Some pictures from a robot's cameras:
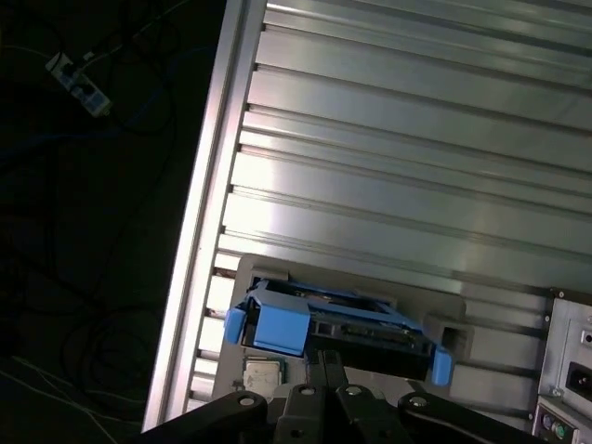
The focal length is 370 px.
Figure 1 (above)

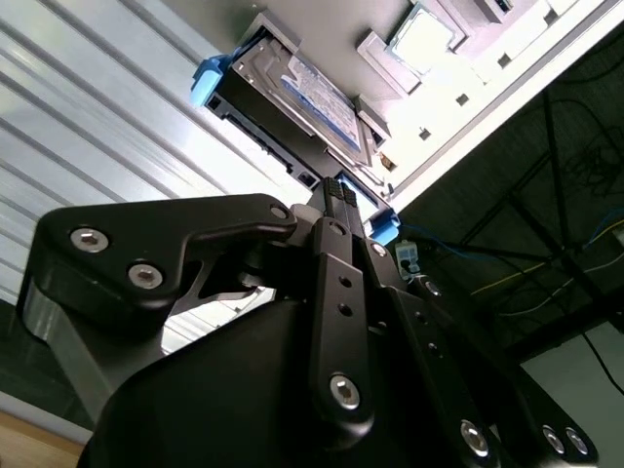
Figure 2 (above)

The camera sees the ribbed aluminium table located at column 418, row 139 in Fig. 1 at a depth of 14 inches.
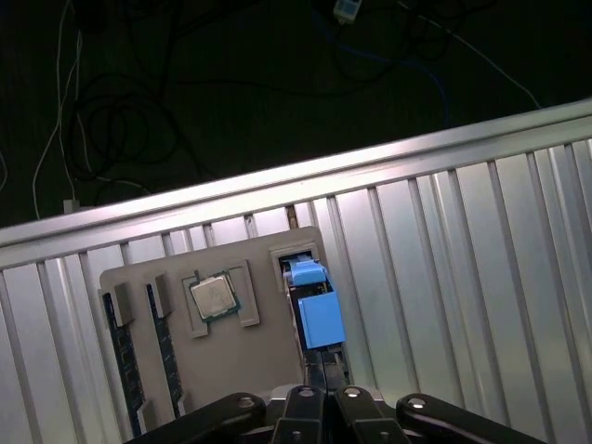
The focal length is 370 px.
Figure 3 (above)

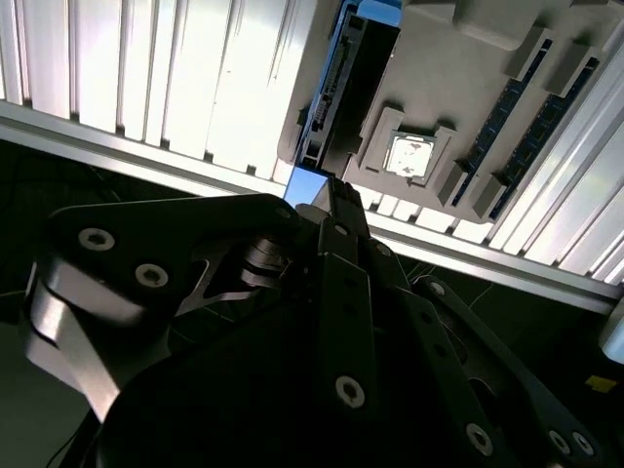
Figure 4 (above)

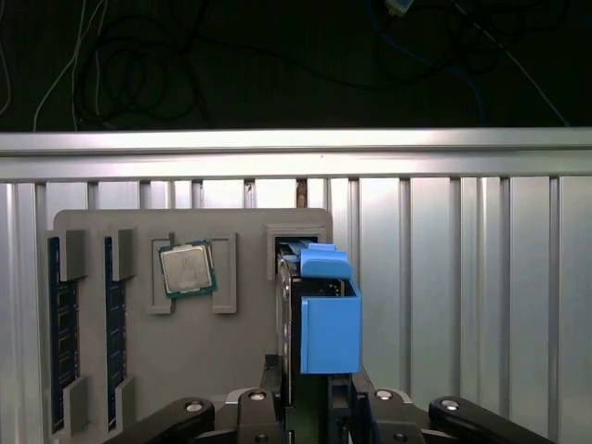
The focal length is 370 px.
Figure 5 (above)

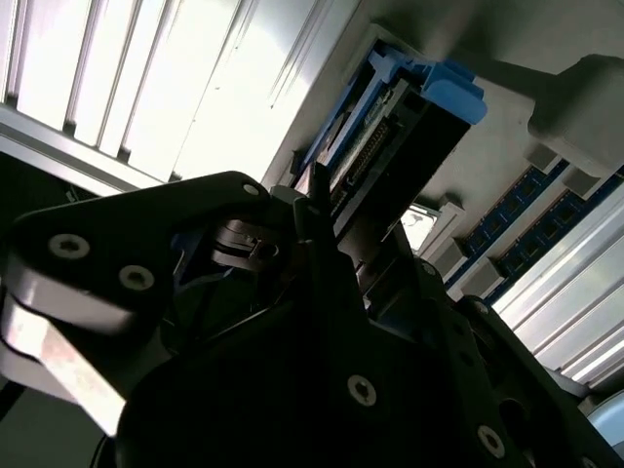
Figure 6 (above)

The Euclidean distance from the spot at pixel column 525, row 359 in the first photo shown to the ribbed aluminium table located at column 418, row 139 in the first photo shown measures 9 inches.
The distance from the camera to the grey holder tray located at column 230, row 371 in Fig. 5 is 11 inches.
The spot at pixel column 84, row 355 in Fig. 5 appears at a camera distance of 11 inches.
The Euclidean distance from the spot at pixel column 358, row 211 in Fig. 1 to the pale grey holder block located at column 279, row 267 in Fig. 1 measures 4 inches.
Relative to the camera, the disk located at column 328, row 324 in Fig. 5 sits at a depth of 5 inches.
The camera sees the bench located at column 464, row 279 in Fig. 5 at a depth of 11 inches.
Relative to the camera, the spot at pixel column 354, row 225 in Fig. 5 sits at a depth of 11 inches.
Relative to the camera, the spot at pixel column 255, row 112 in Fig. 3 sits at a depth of 46 inches.
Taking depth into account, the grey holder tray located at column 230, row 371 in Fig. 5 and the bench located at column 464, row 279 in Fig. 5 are 8 inches apart.
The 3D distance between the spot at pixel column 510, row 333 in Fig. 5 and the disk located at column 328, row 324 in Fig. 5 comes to 10 inches.
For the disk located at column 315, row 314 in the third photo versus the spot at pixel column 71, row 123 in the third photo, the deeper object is the spot at pixel column 71, row 123 in the third photo.
